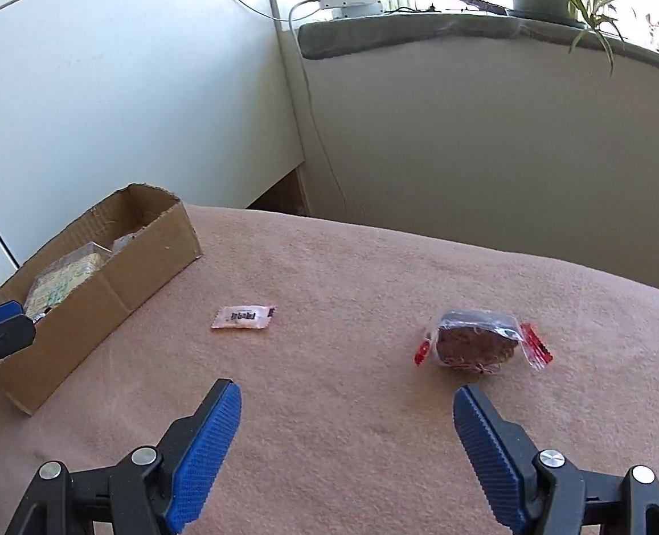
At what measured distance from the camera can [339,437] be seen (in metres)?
0.178

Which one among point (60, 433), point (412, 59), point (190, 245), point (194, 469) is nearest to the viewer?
point (194, 469)

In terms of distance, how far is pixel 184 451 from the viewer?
7.3 cm

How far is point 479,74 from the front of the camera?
18.91 inches

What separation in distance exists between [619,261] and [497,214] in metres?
0.273

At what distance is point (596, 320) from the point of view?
192 mm

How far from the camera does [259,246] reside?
32.5 centimetres

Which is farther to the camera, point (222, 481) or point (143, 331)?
point (143, 331)

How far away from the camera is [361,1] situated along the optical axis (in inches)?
22.24

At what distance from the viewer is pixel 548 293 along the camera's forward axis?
221mm

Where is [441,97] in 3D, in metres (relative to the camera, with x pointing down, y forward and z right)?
(-0.299, 0.539, 0.190)

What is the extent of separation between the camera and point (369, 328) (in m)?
0.233

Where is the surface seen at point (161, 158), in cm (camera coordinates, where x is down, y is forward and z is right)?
(-17.3, 48.5, -26.1)

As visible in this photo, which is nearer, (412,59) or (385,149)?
(412,59)

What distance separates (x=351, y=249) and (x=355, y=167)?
1.500ft

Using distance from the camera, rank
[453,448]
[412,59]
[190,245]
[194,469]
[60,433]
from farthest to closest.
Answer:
[412,59], [190,245], [60,433], [453,448], [194,469]

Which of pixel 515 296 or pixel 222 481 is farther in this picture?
pixel 515 296

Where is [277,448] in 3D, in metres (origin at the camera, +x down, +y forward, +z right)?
(0.101, 0.177, -0.030)

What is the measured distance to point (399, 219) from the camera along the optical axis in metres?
0.733

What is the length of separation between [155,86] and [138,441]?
1.583ft

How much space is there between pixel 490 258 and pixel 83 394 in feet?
1.164

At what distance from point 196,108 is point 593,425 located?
636 mm
